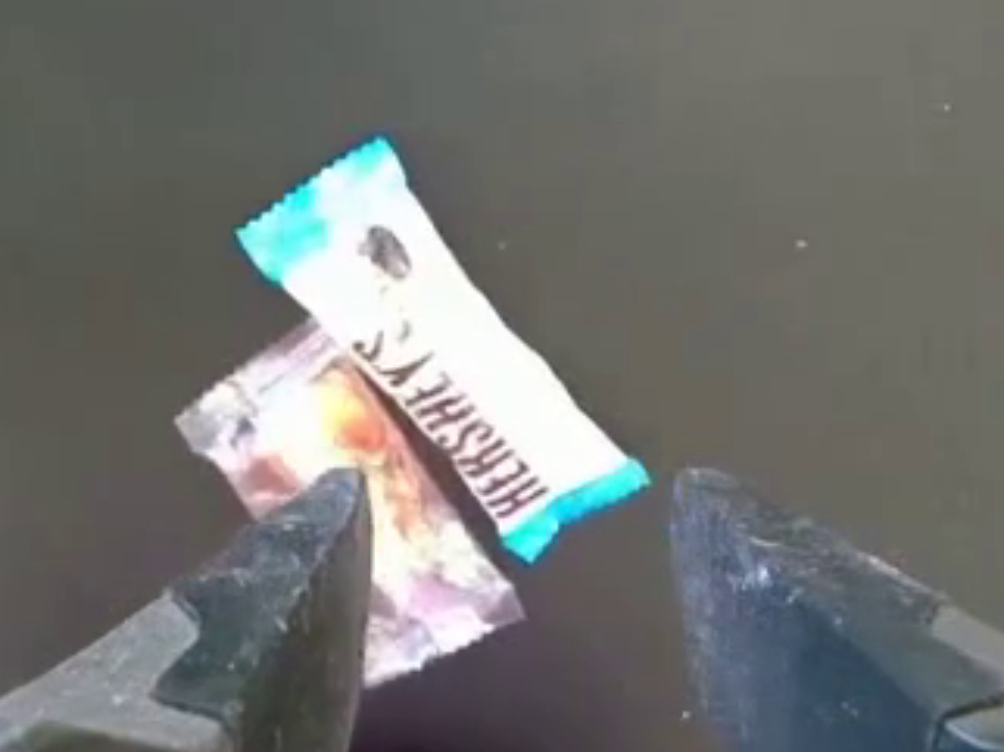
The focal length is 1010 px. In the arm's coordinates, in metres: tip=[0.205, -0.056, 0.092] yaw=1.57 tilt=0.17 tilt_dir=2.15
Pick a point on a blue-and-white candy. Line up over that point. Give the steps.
Blue-and-white candy: pixel (441, 388)
Where the gripper would land: (422, 321)
Gap right in the image ≈ 0.004 m
Gap up in the image ≈ -0.015 m
Image right, in the arm's axes = (cos(yaw), sin(yaw)) = (cos(1.57), sin(1.57)) = (0.001, 1.000)
Image up, in the arm's axes = (-sin(yaw), cos(yaw)) = (-1.000, 0.001)
Move = gap right * image right + gap up * image up = 0.004 * (0.001, 1.000) + (-0.015) * (-1.000, 0.001) = (0.015, 0.004) m
Goal = tip + move = (0.205, -0.056) + (0.015, 0.004) = (0.220, -0.052) m
Length of the move = sqrt(0.015^2 + 0.004^2) = 0.016 m
Lined up already (within 0.02 m)? 0.016 < 0.02, so yes
